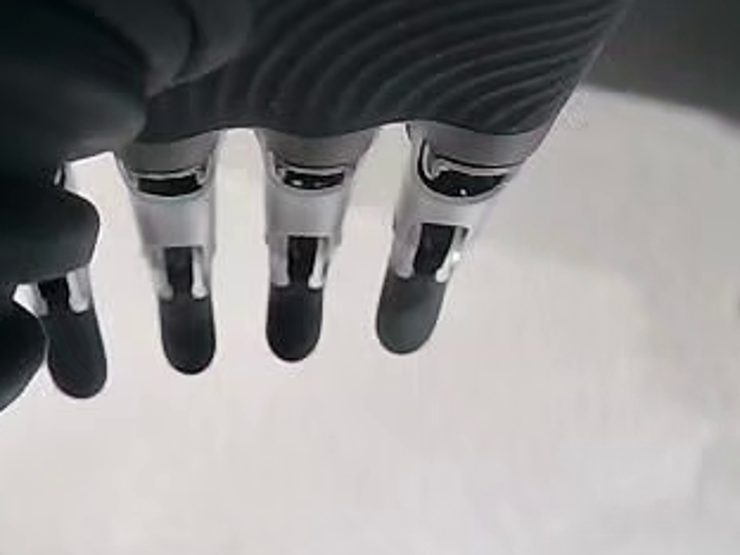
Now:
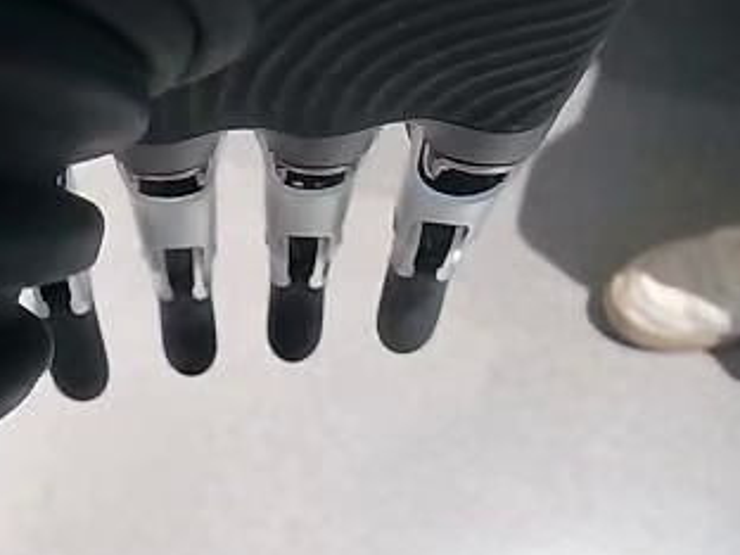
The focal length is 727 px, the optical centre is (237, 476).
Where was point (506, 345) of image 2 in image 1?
[723, 432]
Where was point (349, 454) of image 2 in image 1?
[545, 528]
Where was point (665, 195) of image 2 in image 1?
out of view
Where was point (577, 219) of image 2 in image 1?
out of view
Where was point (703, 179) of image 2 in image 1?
out of view
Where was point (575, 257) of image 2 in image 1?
out of view
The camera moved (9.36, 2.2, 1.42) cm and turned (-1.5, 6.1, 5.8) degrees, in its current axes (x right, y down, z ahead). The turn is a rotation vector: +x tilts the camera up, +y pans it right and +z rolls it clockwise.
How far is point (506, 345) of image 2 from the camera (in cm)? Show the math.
Same point in image 1: (723, 432)
Lens distortion: small
Corrected for the turn = (723, 432) rotated by (1.5, -6.1, -5.8) degrees = (612, 374)
Shift in x = 612 − 506 = 106 px
Pixels from centre = 612 − 237 = 375 px
Depth = (focal length × move right − pixels from centre × move ahead) ÷ shift = (727 × 9.36 − 375 × 1.42) ÷ 106 = (6804.72 − 532.5) ÷ 106 = 6272.22 ÷ 106 = 59.2 cm
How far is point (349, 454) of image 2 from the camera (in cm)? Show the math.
Same point in image 1: (545, 528)
Lens distortion: small
Corrected for the turn = (545, 528) rotated by (1.5, -6.1, -5.8) degrees = (460, 481)
Shift in x = 460 − 349 = 111 px
Pixels from centre = 460 − 237 = 223 px
Depth = (focal length × move right − pixels from centre × move ahead) ÷ shift = (727 × 9.36 − 223 × 1.42) ÷ 111 = (6804.72 − 316.66) ÷ 111 = 6488.06 ÷ 111 = 58.5 cm
